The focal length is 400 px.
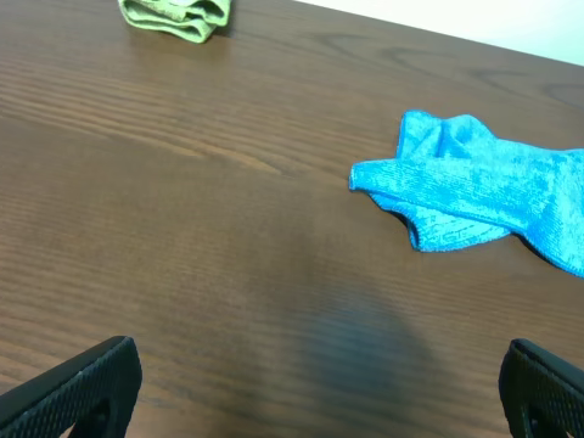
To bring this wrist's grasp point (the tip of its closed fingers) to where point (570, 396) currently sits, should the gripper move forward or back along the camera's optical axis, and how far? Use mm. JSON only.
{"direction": "back", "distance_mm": 28}

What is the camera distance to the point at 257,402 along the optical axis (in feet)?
0.672

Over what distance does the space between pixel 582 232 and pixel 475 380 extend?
0.167 meters

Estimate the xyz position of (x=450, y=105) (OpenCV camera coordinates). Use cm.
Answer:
(17.4, -12.4, 42.0)

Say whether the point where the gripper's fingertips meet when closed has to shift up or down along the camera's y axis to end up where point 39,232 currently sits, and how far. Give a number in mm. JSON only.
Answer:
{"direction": "up", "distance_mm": 25}

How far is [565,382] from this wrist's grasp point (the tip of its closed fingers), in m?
0.052

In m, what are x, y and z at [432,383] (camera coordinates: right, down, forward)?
(0.081, 0.094, 0.220)

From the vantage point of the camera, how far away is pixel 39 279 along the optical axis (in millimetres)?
235

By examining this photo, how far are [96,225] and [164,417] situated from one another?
131mm

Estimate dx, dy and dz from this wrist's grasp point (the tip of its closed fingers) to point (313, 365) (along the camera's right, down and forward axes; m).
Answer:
(0.007, 0.048, 0.125)

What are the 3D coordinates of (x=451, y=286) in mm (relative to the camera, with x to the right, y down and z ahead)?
(110, 46, 265)

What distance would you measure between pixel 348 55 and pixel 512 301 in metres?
0.329

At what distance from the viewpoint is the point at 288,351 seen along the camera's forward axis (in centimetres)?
22.4

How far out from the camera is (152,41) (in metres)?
0.419

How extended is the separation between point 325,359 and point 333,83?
11.62 inches

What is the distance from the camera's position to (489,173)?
0.310 metres

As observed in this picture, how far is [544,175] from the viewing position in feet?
1.039

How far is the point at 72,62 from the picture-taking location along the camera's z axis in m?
0.377

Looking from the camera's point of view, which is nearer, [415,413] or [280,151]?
[415,413]

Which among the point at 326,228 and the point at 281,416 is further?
the point at 326,228

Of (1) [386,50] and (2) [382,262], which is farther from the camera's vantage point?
(1) [386,50]

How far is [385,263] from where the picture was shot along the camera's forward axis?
271 mm

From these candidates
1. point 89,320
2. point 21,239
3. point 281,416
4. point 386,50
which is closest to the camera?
point 281,416

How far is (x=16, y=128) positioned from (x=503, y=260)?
0.382 meters

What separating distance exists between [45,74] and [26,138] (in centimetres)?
8.7

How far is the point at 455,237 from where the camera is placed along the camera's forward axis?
286mm

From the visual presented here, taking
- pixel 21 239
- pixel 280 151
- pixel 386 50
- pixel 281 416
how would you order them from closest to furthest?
pixel 281 416
pixel 21 239
pixel 280 151
pixel 386 50
